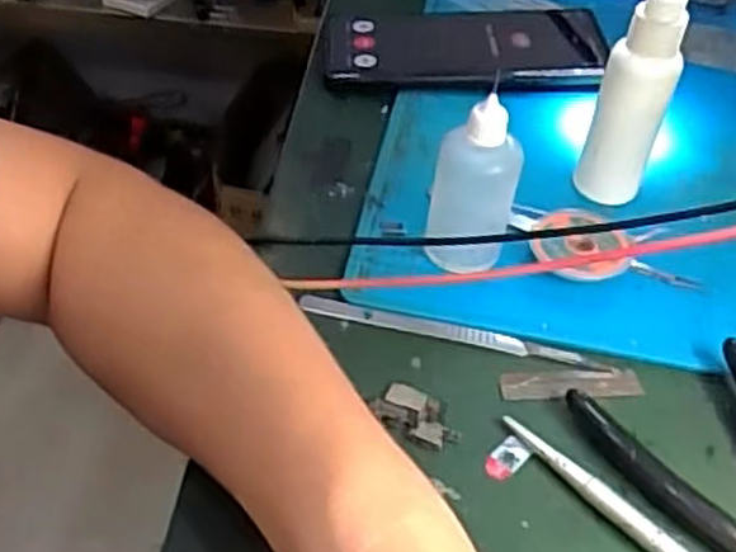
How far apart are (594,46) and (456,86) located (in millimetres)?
99

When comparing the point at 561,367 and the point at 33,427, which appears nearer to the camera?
the point at 561,367

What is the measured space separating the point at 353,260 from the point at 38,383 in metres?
1.03

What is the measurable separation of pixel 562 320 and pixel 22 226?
22.8 cm

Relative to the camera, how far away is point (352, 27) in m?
0.55

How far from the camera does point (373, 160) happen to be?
469 mm

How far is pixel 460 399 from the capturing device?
359 millimetres

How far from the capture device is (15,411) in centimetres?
128.7

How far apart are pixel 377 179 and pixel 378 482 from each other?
0.24 m

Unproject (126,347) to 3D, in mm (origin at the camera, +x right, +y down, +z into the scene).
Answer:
(-86, 25, 308)

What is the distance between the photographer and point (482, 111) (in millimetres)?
363

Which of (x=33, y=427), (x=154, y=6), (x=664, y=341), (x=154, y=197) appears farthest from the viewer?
(x=33, y=427)

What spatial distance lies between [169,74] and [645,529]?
1.54 metres

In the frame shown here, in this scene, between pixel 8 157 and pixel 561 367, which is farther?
pixel 561 367

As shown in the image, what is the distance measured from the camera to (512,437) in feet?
1.14

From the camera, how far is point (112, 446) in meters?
1.29

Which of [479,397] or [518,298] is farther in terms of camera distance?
[518,298]

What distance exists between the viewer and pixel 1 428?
127.9 cm

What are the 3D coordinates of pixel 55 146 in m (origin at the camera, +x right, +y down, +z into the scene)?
(-0.128, -0.053, 0.351)

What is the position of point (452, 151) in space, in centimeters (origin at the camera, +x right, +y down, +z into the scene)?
(3.5, -5.2, 37.0)

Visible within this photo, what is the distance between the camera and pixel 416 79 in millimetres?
516

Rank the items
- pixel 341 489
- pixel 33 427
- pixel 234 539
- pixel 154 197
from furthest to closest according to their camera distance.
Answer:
pixel 33 427 → pixel 154 197 → pixel 234 539 → pixel 341 489

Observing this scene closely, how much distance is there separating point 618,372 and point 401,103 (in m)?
0.21
